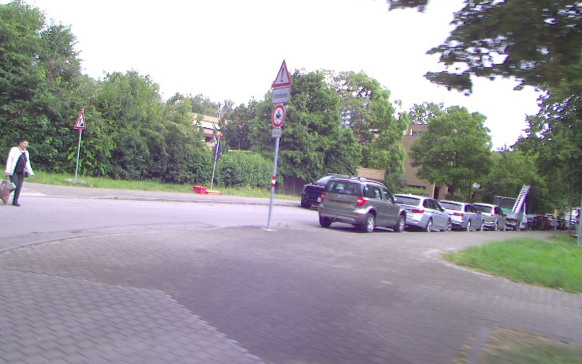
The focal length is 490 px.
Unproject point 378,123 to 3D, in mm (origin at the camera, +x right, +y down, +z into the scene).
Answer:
(11884, -7868, 68953)

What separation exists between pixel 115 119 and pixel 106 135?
1399mm

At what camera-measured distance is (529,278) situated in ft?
28.2

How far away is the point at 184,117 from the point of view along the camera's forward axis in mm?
26180

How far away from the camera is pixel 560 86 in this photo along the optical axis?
20.5 feet

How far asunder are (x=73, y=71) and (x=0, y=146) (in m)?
4.64

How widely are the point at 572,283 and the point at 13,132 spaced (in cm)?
2070

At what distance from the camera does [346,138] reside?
127 feet

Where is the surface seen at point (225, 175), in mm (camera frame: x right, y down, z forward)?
(-4149, -371, 30523)

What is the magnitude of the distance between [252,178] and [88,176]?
12.3m

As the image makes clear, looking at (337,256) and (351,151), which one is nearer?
(337,256)

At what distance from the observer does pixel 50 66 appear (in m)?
21.0

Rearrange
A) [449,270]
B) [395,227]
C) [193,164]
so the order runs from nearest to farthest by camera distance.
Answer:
[449,270], [395,227], [193,164]

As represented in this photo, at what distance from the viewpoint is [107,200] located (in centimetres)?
1593

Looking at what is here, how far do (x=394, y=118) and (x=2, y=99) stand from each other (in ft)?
180

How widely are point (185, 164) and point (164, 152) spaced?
7.65 ft

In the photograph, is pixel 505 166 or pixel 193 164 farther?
pixel 505 166

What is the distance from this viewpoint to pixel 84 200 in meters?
14.8

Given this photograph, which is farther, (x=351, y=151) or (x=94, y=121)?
(x=351, y=151)

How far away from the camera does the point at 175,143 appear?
26216 mm

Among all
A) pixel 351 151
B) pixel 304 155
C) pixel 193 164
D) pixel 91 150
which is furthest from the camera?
pixel 351 151

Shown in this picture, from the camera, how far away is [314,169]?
38.3m

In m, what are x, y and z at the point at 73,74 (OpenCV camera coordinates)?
(-10.08, -4.81, 21.64)
